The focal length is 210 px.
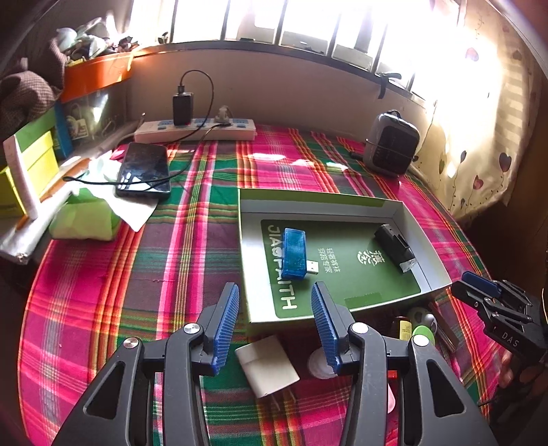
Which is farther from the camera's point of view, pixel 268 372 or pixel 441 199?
pixel 441 199

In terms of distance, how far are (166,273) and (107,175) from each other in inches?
6.43

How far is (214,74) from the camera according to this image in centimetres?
41.2

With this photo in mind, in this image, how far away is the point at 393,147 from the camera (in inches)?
14.59

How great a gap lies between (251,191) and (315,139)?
342 millimetres

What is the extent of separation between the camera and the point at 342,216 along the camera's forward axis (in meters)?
0.280

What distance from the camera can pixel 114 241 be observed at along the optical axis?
188 millimetres

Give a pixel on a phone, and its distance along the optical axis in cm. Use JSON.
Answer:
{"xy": [144, 170], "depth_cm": 24.8}

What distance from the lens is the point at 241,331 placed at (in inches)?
6.17

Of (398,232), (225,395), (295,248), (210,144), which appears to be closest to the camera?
(225,395)

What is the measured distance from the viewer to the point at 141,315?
14.6 cm

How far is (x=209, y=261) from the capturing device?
0.197 m

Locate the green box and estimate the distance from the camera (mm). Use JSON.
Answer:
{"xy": [354, 274], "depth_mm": 214}

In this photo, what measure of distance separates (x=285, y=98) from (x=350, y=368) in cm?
58.0

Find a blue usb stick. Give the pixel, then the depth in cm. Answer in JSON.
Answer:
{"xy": [295, 252], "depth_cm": 20.1}

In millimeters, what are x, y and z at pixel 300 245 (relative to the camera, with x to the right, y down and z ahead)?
(27, 12, 208)

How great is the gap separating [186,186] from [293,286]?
19.4 cm

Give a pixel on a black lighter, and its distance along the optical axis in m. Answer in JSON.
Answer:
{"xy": [396, 249], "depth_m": 0.235}

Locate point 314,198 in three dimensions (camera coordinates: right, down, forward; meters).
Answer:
(0.050, -0.042, 0.250)

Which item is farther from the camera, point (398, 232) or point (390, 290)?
point (398, 232)

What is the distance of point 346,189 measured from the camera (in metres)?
0.337

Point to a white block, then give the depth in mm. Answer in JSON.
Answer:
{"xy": [267, 365], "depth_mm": 125}

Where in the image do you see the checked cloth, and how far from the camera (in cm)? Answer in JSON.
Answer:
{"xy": [103, 292], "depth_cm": 14.7}
